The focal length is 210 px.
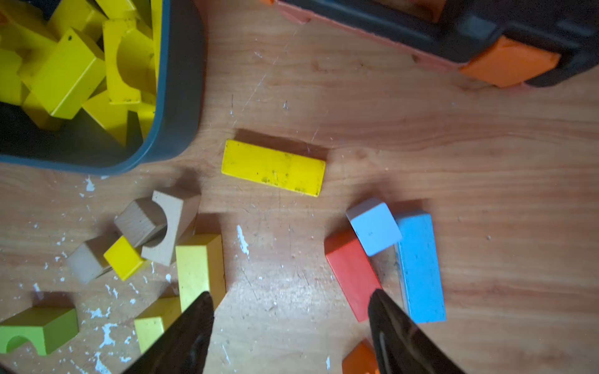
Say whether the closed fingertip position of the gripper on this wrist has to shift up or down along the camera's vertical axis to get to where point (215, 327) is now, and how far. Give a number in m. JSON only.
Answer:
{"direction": "down", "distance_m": 0.089}

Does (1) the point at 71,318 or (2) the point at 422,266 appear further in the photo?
(1) the point at 71,318

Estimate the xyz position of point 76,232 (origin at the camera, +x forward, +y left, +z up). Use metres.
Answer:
(0.231, 0.240, -0.051)

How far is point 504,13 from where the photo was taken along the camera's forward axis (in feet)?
0.380

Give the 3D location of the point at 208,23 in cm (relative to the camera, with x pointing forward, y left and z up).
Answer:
(19.5, 7.9, 13.9)

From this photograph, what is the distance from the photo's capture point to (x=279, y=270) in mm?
205

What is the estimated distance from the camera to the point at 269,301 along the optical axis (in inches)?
8.21

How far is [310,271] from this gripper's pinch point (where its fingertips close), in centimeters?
11.1

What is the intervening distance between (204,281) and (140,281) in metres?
0.099

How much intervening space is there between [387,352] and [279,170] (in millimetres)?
133

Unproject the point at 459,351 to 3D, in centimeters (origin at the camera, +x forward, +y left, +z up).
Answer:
(18.9, -15.0, -14.2)

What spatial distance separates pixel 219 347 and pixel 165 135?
0.205m

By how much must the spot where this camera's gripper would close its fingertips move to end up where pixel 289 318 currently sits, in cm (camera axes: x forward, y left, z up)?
(11.2, 0.5, -7.4)

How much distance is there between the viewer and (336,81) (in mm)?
185

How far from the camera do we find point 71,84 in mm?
166

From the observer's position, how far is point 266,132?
0.196 meters

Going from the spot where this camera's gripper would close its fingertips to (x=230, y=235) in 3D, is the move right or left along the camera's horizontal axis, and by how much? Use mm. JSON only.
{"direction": "left", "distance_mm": 64}

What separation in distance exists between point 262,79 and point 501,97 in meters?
0.201

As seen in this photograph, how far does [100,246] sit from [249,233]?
145mm

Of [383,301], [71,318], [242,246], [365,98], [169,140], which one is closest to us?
[383,301]

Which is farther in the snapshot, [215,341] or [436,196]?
[215,341]

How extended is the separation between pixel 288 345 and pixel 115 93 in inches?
10.09

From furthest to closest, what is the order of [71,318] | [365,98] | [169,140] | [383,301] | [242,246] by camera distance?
1. [71,318]
2. [242,246]
3. [365,98]
4. [169,140]
5. [383,301]

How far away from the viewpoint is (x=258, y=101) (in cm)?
19.5

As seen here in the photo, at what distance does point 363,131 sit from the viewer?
185 millimetres

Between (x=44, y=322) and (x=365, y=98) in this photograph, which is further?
(x=44, y=322)

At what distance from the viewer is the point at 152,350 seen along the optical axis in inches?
2.54
